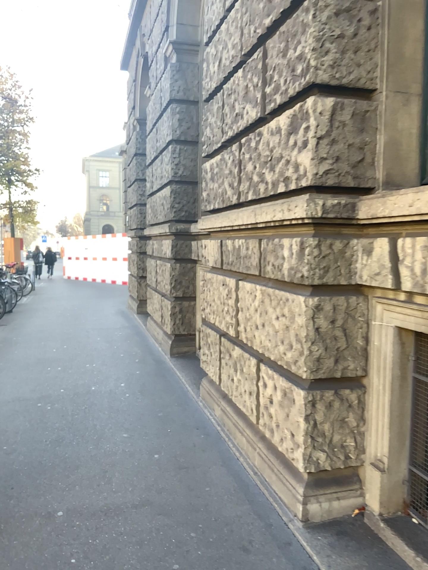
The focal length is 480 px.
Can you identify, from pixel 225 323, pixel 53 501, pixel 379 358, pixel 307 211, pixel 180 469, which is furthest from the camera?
pixel 225 323

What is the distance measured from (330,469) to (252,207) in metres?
1.68

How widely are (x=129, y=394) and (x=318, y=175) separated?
10.6ft

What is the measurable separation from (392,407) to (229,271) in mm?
1680

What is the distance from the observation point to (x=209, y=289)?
4316mm

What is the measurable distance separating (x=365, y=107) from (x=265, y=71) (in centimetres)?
78

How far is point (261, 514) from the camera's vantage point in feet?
8.86

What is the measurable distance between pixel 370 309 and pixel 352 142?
88 cm

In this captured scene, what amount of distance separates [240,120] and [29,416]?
3.12 m

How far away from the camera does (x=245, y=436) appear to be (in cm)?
346

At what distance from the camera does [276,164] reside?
275cm

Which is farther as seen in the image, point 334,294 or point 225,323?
point 225,323

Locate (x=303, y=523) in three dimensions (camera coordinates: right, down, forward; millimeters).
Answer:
(483, 1313, 2557)

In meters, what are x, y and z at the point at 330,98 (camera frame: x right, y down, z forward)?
(0.60, -0.93, 2.44)

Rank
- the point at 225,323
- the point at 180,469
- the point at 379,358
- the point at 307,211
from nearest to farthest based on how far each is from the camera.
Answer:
the point at 379,358 < the point at 307,211 < the point at 180,469 < the point at 225,323

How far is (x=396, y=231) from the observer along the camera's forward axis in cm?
230

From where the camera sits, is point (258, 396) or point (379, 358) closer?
point (379, 358)

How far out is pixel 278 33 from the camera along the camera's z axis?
2770mm

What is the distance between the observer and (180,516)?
271 centimetres

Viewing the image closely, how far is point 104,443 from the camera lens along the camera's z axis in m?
3.69

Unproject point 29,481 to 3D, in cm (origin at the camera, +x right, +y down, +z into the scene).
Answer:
(-121, 133, 312)

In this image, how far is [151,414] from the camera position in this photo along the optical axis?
4289 mm

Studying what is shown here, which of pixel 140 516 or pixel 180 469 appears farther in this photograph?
pixel 180 469
